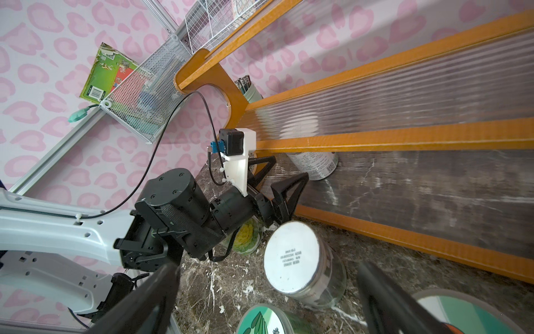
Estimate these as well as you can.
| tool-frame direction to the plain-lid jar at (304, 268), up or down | down |
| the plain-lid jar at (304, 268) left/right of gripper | right |
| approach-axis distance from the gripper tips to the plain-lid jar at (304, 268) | 9cm |
